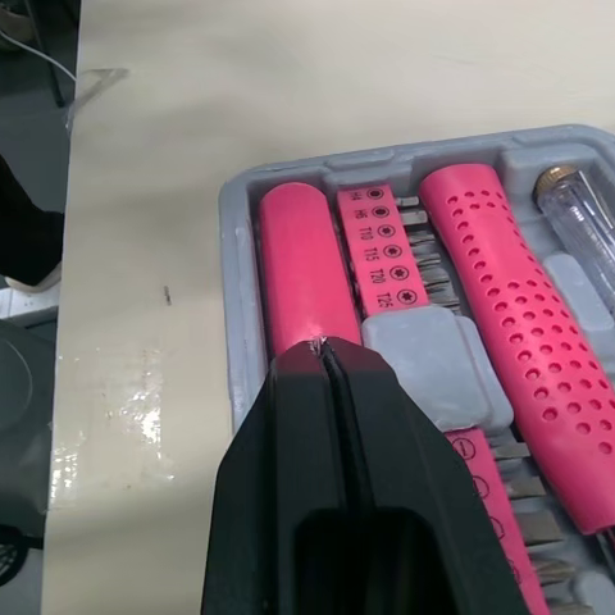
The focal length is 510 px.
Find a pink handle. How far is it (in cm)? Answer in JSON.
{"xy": [573, 423], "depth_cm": 10.4}
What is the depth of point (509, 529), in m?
0.096
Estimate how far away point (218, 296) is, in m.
0.157
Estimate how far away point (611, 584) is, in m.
0.095
